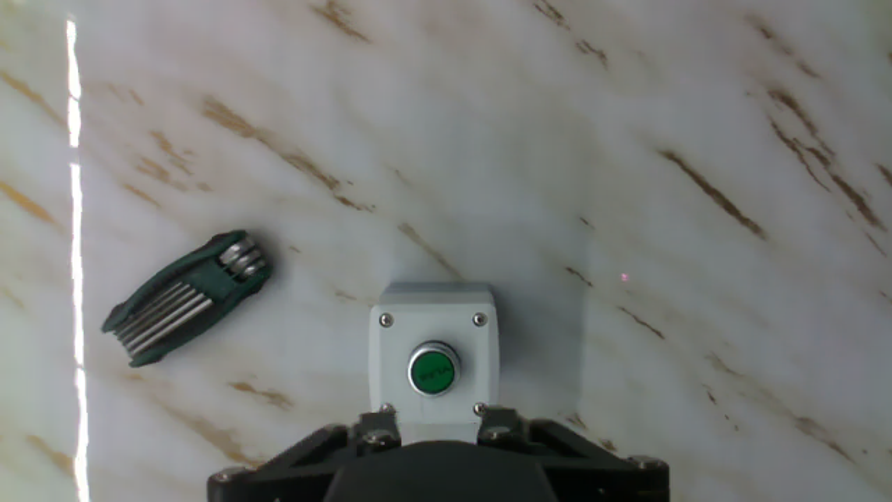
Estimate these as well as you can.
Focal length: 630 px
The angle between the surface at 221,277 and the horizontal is 4°.
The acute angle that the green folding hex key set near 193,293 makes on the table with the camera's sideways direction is 34°.
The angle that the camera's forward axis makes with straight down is 7°.
